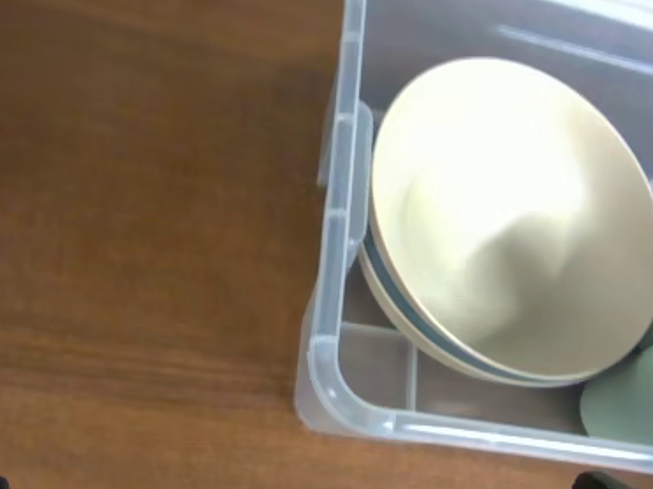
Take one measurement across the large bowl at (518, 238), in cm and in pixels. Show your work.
Physical size ≈ 20.1 cm
Edge pixels: (384, 124), (652, 318)
Apparent size = √((652 - 384)² + (318 - 124)²) = 331 px
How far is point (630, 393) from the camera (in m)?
0.32
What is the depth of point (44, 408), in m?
0.32
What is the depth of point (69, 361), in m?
0.33
